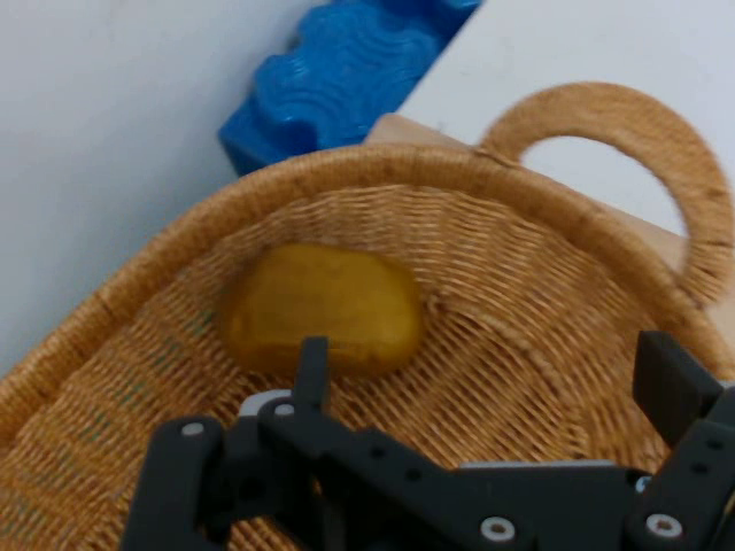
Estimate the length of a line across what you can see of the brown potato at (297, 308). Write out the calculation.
Real size: about 9.1 cm
Edge pixels: (220, 307), (420, 311)
Size in the image = sqrt((420 - 220)^2 + (311 - 307)^2) = 200 px
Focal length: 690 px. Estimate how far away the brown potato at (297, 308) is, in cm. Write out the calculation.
Depth = focal length * real size / size in the image = 690 * 9.1 / 200 = 31.4 cm
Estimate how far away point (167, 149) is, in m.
0.514
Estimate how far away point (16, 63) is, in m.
0.401
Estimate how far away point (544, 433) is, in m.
0.319
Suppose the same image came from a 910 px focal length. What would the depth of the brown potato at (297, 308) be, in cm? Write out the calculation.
Depth = focal length * real size / size in the image = 910 * 9.1 / 200 = 41.4 cm
